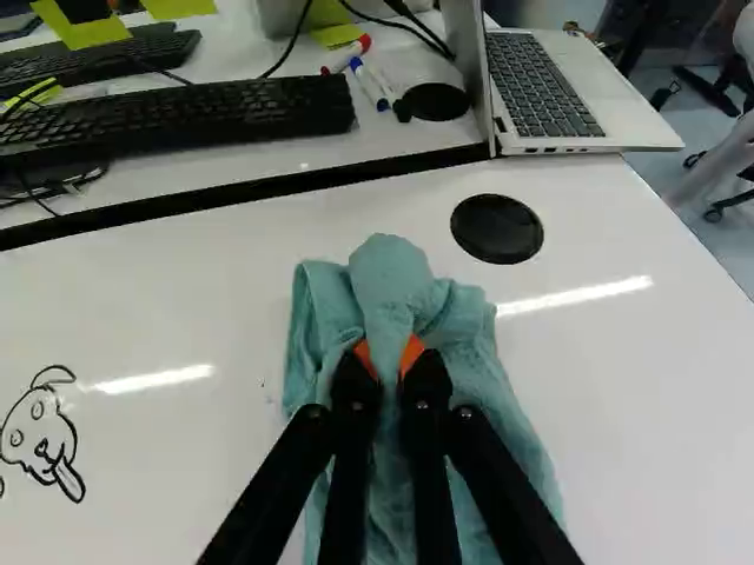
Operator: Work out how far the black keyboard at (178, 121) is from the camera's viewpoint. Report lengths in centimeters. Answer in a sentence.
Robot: The distance from the camera to the black keyboard at (178, 121) is 30.9 cm.
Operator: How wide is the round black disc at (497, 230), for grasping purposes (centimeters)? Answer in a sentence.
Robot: A grasp on the round black disc at (497, 230) requires a jaw opening of about 9.1 cm.
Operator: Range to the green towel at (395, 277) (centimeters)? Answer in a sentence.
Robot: From the viewpoint of this photo, the green towel at (395, 277) is 16.9 cm away.
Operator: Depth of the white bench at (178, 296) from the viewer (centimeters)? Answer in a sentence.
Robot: In this image, the depth of the white bench at (178, 296) is roughly 24.4 cm.
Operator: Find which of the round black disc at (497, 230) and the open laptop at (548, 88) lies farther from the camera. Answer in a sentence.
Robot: Seen from the camera, of the round black disc at (497, 230) and the open laptop at (548, 88) the further one is the open laptop.
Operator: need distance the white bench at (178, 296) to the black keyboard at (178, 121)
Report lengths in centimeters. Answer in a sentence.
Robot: The direct distance between the white bench at (178, 296) and the black keyboard at (178, 121) works out to 21.1 cm.
